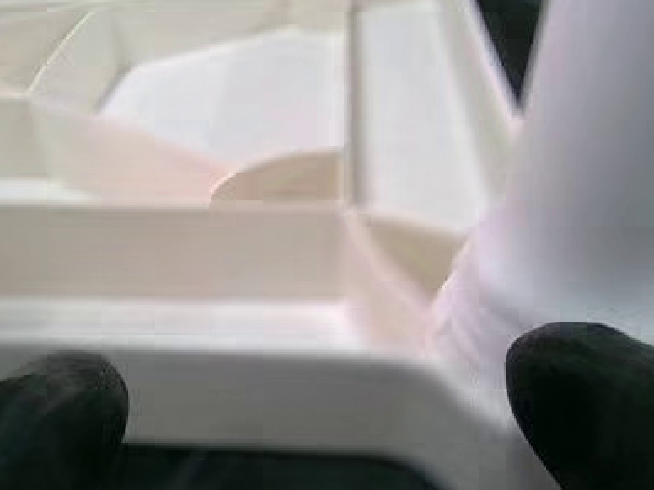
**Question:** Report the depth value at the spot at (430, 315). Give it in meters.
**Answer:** 0.149

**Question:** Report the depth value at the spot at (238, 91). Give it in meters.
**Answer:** 0.318

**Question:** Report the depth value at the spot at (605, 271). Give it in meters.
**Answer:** 0.112

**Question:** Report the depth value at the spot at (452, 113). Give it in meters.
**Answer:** 0.278

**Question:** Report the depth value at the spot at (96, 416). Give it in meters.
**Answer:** 0.078

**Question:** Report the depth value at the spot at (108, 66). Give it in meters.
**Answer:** 0.326

